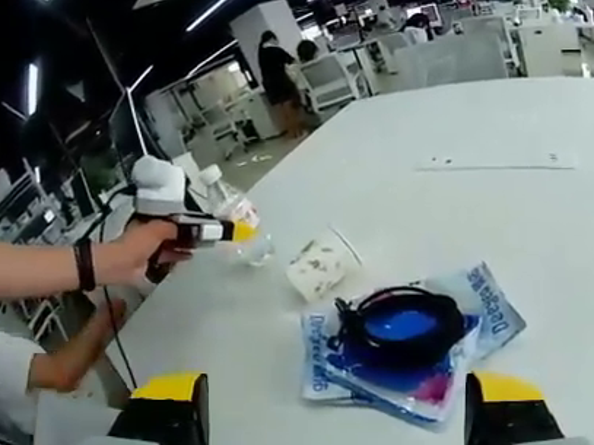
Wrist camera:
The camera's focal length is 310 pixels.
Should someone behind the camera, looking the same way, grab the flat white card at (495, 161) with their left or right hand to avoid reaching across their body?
Right
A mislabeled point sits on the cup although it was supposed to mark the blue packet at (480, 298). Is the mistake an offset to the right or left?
Left
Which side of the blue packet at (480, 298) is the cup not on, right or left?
Right
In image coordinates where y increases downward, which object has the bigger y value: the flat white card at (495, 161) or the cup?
The cup
